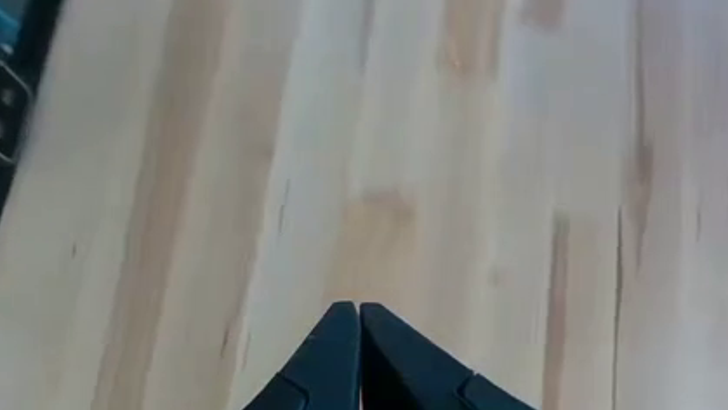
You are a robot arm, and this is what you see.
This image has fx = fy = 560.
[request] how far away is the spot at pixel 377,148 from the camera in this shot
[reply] It's 35.0 centimetres away.
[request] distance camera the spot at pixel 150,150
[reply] It's 32.0 centimetres away.
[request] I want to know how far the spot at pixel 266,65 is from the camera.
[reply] Looks like 34.9 centimetres.
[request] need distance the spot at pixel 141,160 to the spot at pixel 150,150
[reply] Estimated: 0.8 centimetres.
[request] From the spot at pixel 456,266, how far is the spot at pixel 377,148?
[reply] It's about 8.5 centimetres.
